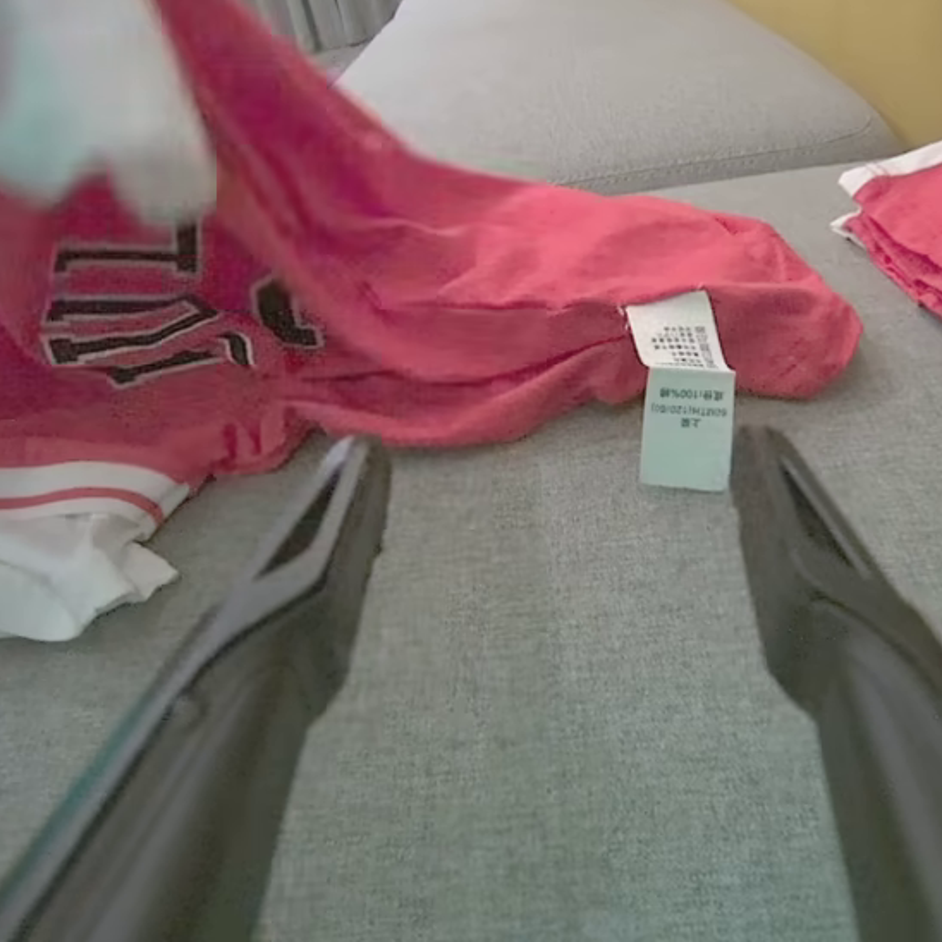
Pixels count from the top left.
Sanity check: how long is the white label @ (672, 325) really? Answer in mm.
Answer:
57
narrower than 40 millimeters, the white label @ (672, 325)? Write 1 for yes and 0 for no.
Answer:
1
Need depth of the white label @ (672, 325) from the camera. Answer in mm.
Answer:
250
